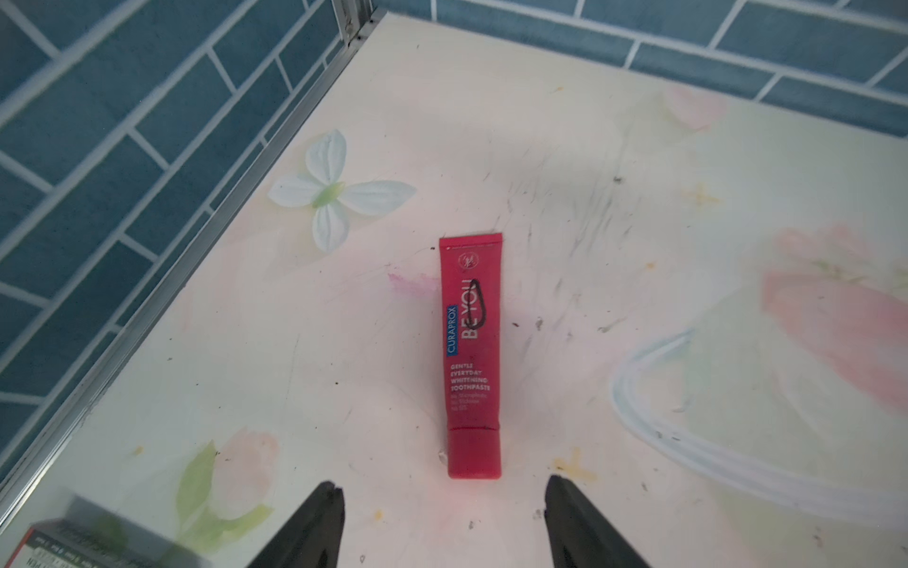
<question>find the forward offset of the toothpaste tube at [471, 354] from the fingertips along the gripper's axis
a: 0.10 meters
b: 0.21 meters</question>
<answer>a: 0.10 meters</answer>
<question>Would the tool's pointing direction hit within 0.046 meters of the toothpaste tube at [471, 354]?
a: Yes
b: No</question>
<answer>a: Yes</answer>
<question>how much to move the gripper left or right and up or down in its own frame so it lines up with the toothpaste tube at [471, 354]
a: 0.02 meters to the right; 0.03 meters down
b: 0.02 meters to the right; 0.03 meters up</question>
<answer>a: 0.02 meters to the right; 0.03 meters down</answer>
